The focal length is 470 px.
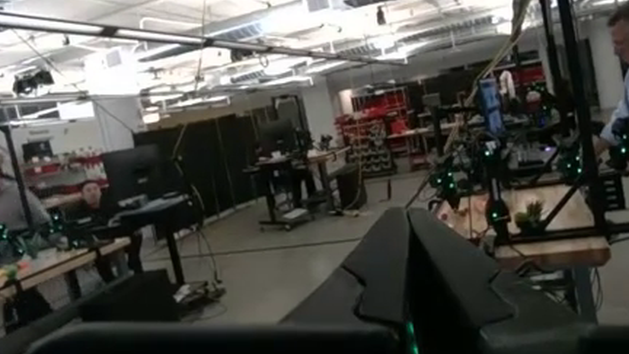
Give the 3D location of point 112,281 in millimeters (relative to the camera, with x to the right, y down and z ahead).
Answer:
(-1542, 805, 3895)

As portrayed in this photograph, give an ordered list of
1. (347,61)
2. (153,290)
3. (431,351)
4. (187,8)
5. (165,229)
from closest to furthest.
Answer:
(431,351) → (153,290) → (165,229) → (187,8) → (347,61)

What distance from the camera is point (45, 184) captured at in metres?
4.47

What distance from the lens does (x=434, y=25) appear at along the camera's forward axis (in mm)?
5738

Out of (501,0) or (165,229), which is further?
(501,0)

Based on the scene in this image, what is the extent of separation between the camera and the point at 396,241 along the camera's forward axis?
8.4cm

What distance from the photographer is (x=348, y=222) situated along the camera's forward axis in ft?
18.81

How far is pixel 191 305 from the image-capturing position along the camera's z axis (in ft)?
14.64

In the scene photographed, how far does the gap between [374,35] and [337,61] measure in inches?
23.38

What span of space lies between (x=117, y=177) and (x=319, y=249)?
2.08m

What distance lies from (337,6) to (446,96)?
1.81m

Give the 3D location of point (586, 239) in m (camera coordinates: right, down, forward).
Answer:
(0.977, 0.228, 1.604)

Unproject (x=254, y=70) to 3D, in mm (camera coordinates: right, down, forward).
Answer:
(-761, -1375, 6150)

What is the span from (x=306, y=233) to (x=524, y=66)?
10.734 feet

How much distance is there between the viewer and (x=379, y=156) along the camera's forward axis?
6.17 meters

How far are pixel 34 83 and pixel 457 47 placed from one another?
16.464 ft

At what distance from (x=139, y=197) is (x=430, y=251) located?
193.36 inches

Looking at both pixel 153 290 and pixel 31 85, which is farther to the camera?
pixel 31 85

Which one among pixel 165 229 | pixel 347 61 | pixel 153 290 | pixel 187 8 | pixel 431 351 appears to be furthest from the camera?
pixel 347 61

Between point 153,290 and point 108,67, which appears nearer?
point 153,290

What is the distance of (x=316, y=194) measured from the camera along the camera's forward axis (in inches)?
250.79

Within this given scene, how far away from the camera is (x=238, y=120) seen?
20.146 ft

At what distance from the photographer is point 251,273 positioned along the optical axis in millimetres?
4897
